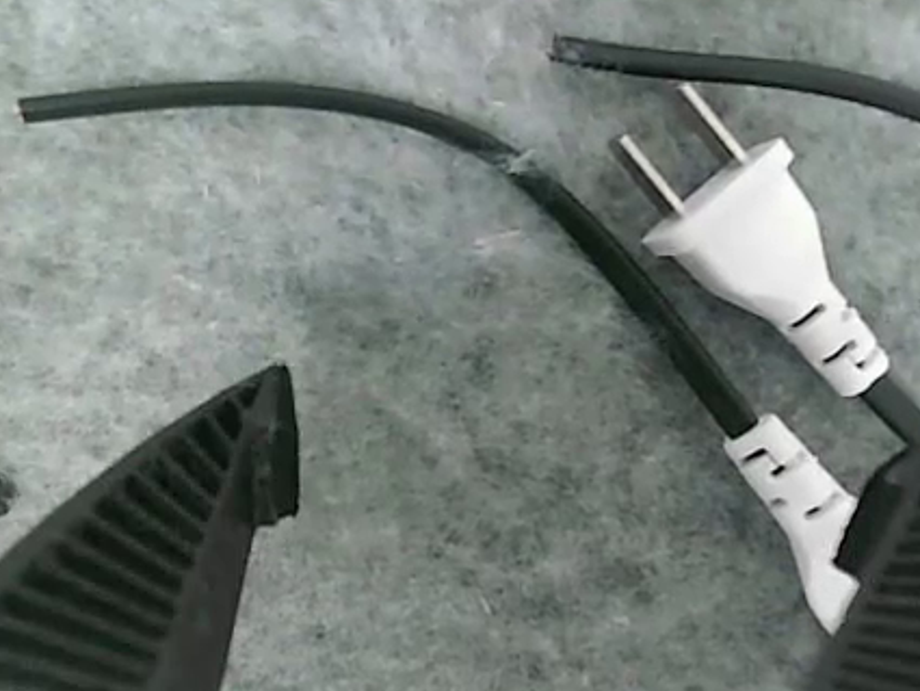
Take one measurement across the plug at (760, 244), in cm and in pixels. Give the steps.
True span ≈ 2.0 cm
Edges: (722, 296), (802, 189)
Span in the image = √((802 − 722)² + (296 − 189)²) = 134 px
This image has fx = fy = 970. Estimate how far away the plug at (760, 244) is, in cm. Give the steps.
Distance from the camera = focal length × true span ÷ span in the image = 970 × 2.0 ÷ 134 = 14.5 cm
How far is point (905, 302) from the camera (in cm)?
16.1
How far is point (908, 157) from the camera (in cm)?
16.3
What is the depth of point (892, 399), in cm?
15.6
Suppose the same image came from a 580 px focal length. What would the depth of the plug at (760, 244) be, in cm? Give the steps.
Distance from the camera = focal length × true span ÷ span in the image = 580 × 2.0 ÷ 134 = 8.7 cm
